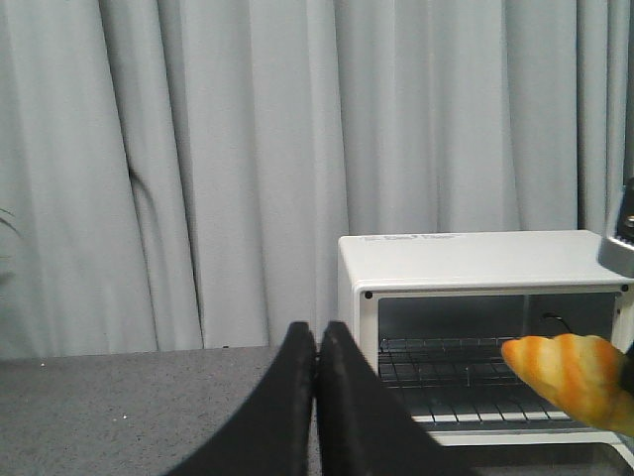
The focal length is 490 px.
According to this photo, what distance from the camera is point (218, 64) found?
2.410 ft

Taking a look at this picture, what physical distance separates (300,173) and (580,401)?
0.524 metres

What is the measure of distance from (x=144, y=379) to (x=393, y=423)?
720 mm

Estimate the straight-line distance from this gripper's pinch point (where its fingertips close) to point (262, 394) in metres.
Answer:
0.038

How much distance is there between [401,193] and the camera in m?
0.777

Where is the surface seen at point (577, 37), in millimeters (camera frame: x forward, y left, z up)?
(762, -401, 279)

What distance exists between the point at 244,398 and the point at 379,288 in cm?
28.8

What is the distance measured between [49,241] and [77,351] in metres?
0.184

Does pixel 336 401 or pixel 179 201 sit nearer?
pixel 336 401

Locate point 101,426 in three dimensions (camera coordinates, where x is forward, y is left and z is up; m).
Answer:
(0.606, 0.266, -0.257)

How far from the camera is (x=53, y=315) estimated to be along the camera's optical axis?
0.791m

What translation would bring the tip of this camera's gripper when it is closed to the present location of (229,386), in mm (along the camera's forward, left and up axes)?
(570, 123, -202)

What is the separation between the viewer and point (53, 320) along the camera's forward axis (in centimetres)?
79.2

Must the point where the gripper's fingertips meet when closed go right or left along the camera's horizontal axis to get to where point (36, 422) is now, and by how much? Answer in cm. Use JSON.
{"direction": "left", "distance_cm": 35.3}

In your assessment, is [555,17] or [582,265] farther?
[555,17]

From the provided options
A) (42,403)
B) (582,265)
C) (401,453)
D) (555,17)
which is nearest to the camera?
(401,453)

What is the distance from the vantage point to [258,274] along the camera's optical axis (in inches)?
31.32

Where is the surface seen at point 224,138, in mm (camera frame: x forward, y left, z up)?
(753, 144, 123)

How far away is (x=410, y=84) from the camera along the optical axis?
2.479ft

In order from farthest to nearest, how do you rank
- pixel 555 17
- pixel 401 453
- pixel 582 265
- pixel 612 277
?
1. pixel 555 17
2. pixel 582 265
3. pixel 612 277
4. pixel 401 453

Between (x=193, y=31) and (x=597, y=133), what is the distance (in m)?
0.640

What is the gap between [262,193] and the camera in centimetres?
78.0

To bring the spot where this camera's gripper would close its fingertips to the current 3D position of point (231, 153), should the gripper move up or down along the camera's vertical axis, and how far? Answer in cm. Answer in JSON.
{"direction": "up", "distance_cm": 13.3}

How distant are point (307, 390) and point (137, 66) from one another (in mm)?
743

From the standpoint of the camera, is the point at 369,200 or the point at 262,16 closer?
the point at 262,16

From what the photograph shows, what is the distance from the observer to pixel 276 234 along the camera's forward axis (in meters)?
0.790

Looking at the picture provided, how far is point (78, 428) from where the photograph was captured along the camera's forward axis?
0.603 m
